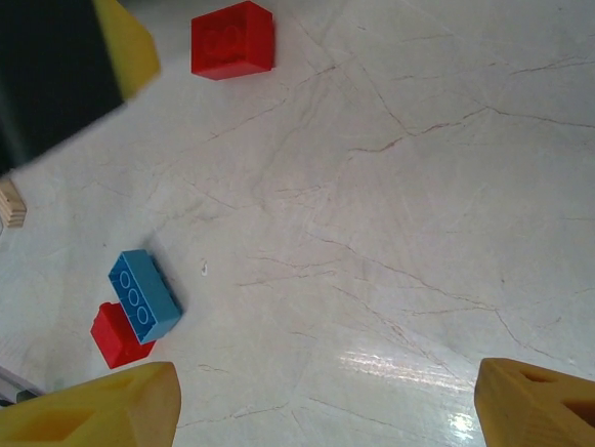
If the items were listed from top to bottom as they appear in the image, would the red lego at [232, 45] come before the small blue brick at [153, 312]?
yes
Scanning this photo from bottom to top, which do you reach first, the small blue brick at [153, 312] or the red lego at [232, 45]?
the small blue brick
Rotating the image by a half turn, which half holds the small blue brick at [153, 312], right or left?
right
